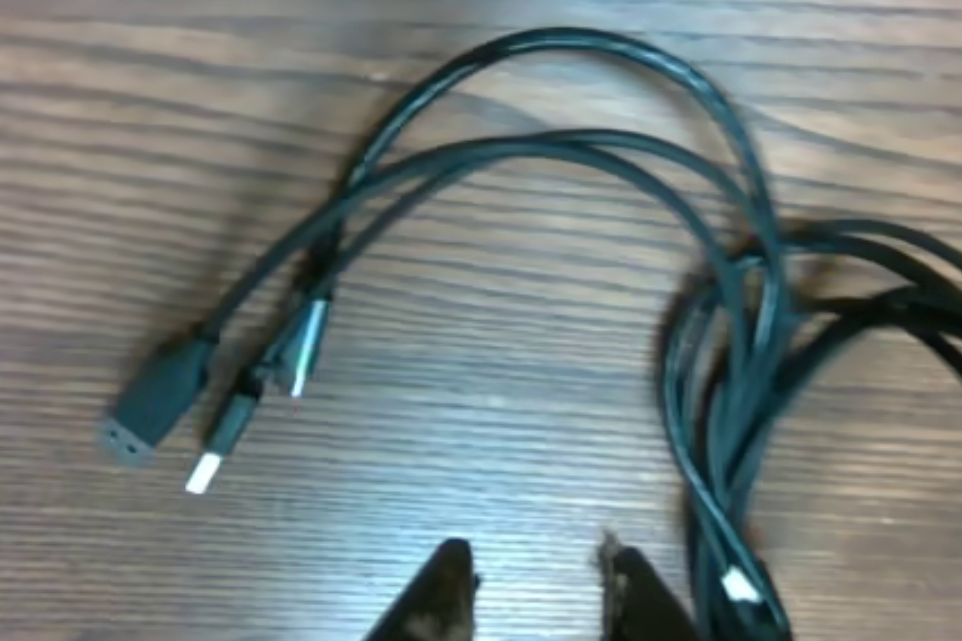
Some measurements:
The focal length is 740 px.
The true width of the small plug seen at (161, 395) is 0.6 in.
